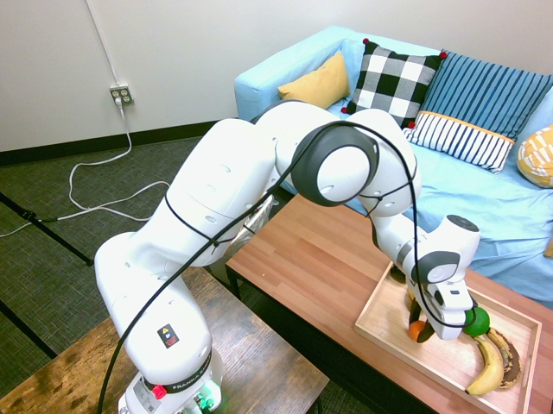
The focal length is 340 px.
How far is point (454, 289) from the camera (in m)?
0.736
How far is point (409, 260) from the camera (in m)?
0.684
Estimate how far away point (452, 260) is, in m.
0.665
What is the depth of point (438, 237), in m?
0.684
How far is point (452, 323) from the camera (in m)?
0.722
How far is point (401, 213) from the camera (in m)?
0.548
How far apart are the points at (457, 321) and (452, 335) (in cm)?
3.9
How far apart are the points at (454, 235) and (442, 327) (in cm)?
20.6
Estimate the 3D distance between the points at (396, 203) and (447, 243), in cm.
22.8
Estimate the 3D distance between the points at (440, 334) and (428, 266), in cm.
19.5
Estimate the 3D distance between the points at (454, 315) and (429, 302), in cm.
8.2
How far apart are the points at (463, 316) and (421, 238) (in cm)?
19.7
